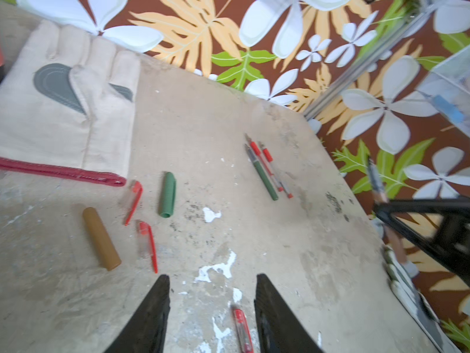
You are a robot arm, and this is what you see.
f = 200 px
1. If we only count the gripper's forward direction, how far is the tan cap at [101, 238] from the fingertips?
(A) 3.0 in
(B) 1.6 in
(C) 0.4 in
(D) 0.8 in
A
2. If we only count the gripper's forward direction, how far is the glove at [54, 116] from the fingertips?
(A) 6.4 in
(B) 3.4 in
A
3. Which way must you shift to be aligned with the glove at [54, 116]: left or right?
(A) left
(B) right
A
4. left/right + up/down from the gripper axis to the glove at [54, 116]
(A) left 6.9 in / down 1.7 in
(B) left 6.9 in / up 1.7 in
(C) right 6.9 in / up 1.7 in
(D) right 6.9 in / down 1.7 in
B
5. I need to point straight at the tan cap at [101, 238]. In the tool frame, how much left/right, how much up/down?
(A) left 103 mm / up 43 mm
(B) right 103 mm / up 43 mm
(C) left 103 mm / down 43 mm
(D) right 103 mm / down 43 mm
C
